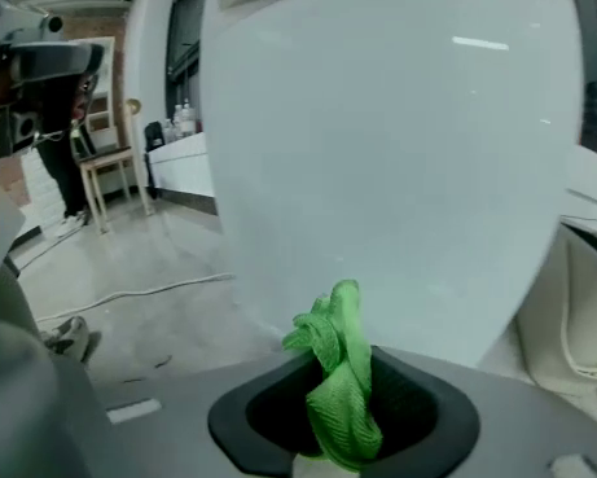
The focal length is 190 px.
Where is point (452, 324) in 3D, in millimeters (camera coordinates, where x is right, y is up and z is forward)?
(108, -61, 103)

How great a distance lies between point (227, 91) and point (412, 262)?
0.206m

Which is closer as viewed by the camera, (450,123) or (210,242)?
(450,123)

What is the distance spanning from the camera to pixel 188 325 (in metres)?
0.361

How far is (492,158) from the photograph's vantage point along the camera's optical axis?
2.43 inches

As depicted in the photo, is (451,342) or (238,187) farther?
(238,187)

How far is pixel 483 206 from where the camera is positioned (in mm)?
72

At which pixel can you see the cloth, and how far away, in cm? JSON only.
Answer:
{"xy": [341, 372], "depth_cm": 8.0}

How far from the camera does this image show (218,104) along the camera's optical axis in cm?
16.7

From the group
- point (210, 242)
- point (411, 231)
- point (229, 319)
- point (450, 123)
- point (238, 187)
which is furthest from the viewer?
point (210, 242)

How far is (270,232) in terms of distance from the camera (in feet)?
0.607

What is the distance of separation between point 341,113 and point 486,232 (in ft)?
0.353

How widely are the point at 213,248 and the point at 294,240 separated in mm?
555

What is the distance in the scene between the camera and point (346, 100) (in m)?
0.099

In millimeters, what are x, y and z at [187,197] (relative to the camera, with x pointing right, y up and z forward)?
(-665, 247, 1135)

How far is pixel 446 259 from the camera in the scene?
0.309ft

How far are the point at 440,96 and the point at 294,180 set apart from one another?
10.7 cm

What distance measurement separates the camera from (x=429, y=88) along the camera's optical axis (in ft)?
0.228
